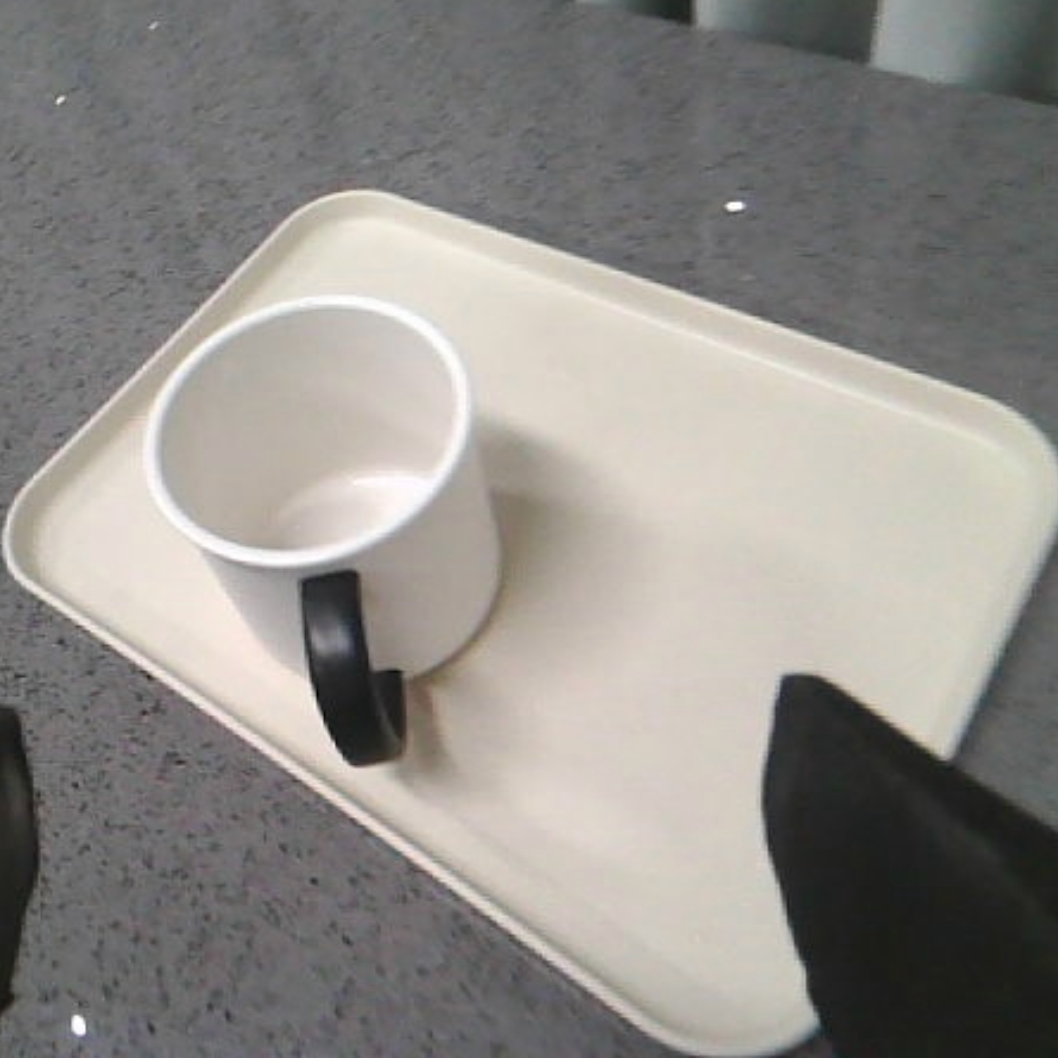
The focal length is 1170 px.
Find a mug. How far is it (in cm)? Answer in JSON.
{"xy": [312, 457], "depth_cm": 40.4}
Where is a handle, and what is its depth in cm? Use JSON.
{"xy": [360, 700], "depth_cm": 29.8}
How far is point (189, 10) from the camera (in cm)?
63.4
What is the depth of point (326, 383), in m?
0.371
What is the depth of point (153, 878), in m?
0.345
